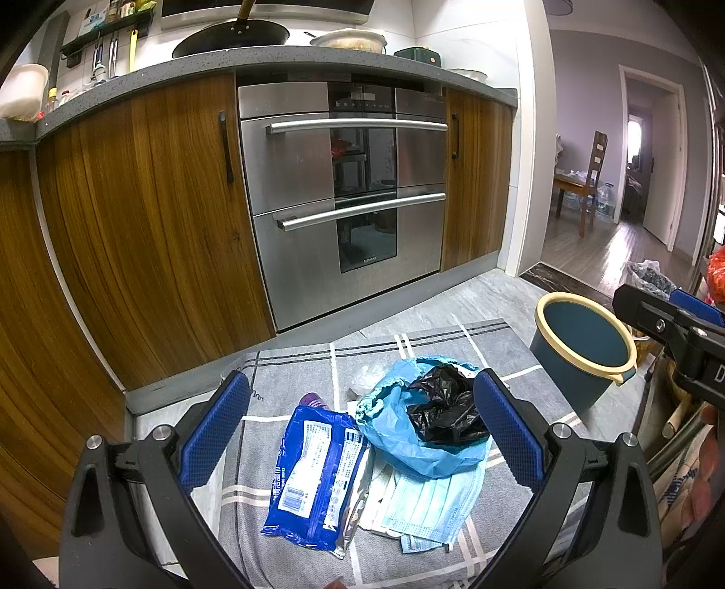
the point at [488, 281] depth from viewpoint = 1116 mm.
the point at [523, 124] depth (from camera) = 815 mm.
the point at [498, 416] depth estimate = 85 mm.
deeper object, the point at [595, 299] vs the point at [282, 146] = The point at [595, 299].
deeper of the point at [257, 86] and the point at [506, 494] = The point at [257, 86].
